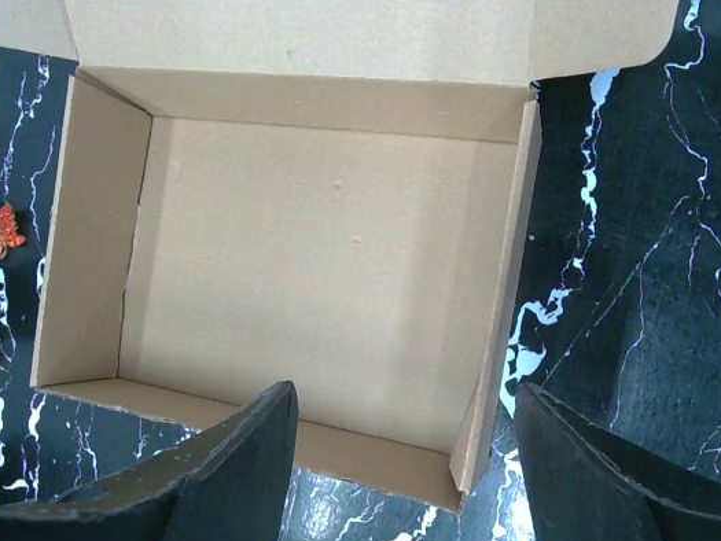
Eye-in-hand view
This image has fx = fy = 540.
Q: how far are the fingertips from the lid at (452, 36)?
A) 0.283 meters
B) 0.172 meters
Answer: B) 0.172 meters
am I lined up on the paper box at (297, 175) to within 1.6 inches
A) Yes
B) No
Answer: B) No
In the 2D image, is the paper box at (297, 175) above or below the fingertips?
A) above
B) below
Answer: A) above
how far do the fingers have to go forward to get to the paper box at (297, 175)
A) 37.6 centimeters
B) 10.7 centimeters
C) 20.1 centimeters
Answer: C) 20.1 centimeters
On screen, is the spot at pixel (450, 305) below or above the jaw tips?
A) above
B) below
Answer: A) above
